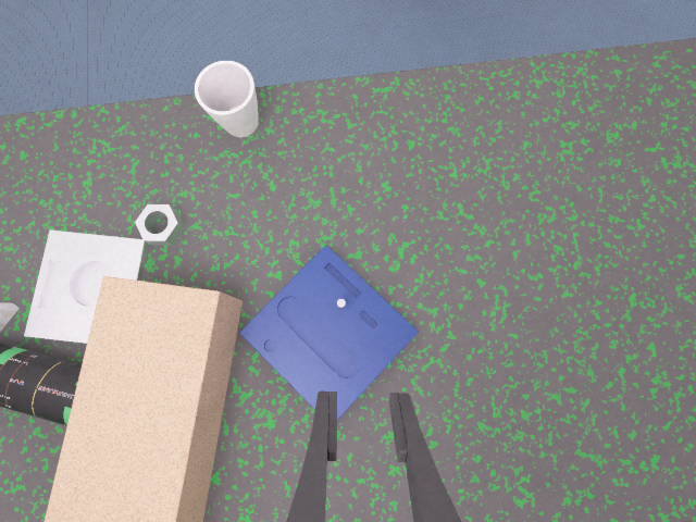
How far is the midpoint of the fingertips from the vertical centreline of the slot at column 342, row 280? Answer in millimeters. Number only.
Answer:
82
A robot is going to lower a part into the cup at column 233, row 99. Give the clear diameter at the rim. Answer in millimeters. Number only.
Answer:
51
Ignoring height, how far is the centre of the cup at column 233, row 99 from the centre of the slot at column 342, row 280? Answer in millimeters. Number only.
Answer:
214
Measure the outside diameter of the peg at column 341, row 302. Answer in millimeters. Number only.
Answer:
8
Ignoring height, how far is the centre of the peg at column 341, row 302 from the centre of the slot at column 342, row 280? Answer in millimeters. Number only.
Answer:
25
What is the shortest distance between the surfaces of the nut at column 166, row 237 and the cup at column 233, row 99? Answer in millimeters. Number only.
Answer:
98
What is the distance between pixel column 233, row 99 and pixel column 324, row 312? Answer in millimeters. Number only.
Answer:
253
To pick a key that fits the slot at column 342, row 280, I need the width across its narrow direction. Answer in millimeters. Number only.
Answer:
8
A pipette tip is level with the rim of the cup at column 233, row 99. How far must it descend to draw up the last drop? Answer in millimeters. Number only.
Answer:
62
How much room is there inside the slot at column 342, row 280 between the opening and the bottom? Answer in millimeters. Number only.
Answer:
5
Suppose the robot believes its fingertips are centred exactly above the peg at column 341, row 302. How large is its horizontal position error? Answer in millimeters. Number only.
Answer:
58
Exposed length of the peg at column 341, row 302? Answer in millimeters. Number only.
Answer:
21
